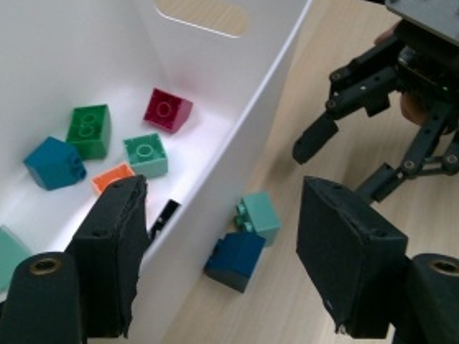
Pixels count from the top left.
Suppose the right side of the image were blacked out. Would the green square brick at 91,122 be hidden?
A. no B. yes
A.
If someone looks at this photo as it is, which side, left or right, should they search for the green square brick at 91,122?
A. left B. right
A.
